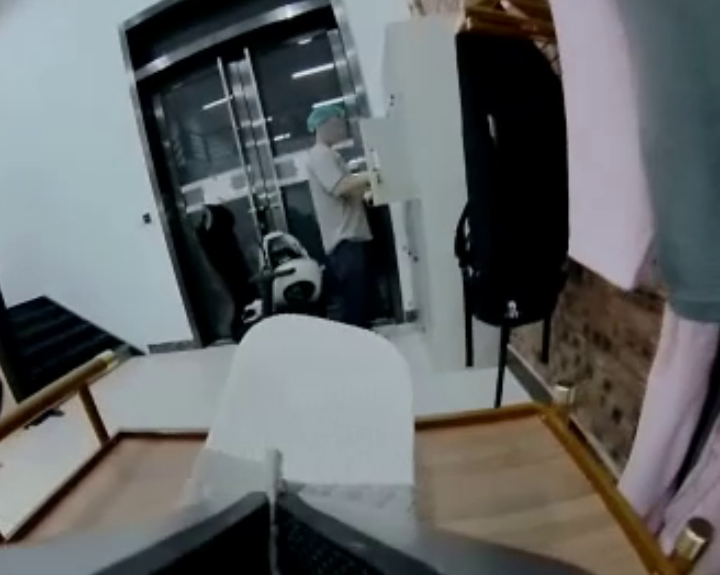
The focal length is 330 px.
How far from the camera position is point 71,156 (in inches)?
94.42

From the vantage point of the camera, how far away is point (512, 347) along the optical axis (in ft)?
5.892

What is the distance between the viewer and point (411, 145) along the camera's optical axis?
1647mm

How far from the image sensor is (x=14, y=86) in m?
2.096

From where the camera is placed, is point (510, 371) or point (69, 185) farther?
point (69, 185)

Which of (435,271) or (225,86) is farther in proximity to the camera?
(225,86)

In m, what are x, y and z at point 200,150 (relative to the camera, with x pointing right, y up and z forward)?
(-1.364, 1.270, 2.674)

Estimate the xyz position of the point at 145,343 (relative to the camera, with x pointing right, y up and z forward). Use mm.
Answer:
(-2182, -548, 2918)

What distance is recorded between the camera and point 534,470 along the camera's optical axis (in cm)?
31.1

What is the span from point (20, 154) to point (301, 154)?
3028 millimetres

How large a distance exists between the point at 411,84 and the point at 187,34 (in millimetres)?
2293

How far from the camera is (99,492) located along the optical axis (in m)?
0.299

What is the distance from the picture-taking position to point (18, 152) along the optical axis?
2281 millimetres

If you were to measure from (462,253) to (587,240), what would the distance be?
0.889 m

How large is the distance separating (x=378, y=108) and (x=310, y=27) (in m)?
0.961

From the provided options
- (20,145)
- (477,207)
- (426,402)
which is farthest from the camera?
(20,145)

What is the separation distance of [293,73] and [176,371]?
2.738 m

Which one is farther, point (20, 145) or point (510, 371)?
point (20, 145)

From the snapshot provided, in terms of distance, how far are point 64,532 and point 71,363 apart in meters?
3.089

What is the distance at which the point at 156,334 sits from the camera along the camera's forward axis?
2910 mm

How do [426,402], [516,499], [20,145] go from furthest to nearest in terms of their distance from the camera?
[20,145], [426,402], [516,499]

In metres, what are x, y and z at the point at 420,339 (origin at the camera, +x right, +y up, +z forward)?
(0.440, -0.365, 2.414)

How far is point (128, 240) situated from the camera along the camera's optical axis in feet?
8.730
